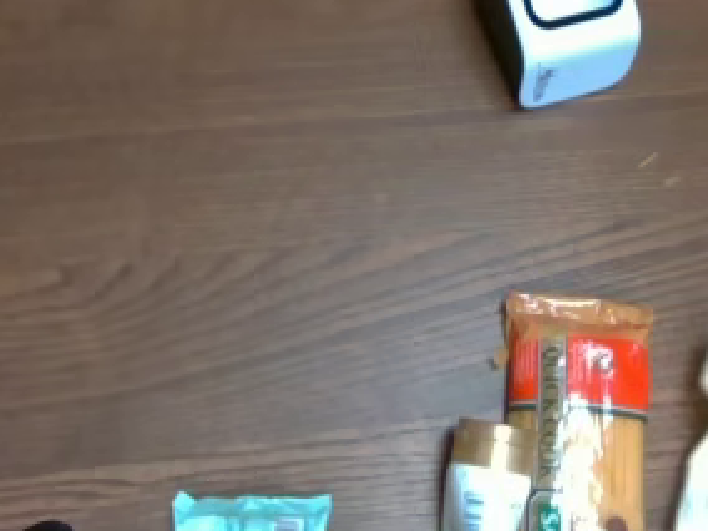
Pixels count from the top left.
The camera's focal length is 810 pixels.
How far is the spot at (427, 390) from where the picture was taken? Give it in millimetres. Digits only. 506
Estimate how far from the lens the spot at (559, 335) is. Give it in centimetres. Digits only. 49.0
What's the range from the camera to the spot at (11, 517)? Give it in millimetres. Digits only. 483
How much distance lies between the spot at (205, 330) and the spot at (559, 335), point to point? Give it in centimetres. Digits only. 21.8
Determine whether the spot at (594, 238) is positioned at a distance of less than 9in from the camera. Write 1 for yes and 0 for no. 0
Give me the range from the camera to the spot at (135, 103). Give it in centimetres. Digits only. 57.0
